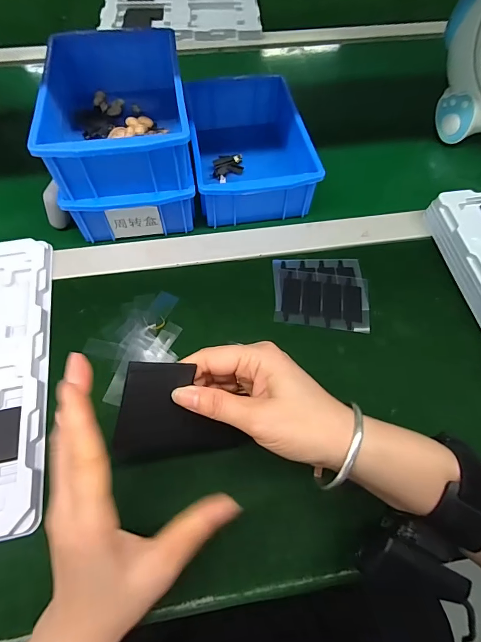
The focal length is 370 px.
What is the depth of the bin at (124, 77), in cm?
37.4
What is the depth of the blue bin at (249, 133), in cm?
44.1
